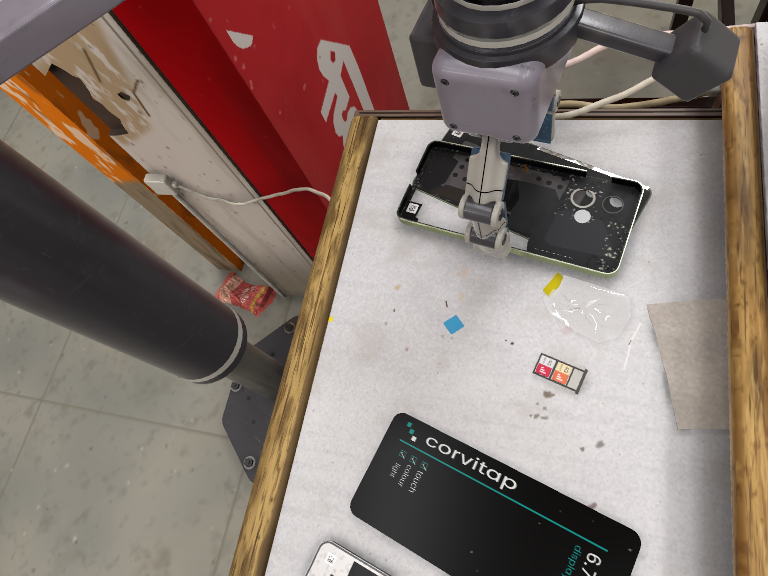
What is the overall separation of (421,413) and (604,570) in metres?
0.137

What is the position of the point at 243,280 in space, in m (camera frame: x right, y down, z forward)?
(-0.340, -0.018, 1.319)

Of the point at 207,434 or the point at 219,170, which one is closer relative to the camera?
the point at 219,170

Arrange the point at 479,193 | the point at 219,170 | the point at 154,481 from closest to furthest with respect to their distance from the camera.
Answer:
the point at 479,193, the point at 219,170, the point at 154,481

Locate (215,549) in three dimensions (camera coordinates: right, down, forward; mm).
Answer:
(-334, 519, 1081)

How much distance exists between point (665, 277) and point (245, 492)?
3.220ft

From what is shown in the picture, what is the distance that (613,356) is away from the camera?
1.148 feet

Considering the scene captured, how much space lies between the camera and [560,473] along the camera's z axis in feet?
1.085

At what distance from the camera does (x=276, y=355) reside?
109.5 centimetres

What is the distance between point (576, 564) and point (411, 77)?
134.4cm

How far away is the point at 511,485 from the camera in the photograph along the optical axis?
0.333 meters

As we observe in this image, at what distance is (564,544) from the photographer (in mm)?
314

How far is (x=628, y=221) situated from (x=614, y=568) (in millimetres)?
221

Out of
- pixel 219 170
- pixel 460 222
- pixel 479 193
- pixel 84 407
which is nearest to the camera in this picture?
pixel 479 193

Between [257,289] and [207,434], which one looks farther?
[257,289]

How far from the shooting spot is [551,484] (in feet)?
1.081

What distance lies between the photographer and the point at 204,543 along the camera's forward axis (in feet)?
3.581

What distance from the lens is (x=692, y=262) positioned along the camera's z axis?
361 millimetres

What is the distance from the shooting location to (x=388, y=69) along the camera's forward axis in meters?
0.974

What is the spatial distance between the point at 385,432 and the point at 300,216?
1.888 ft

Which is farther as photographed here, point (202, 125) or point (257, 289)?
point (257, 289)

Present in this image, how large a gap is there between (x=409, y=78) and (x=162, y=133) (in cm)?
87.7

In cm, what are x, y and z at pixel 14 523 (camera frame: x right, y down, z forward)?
(-82.1, 52.3, 121.1)
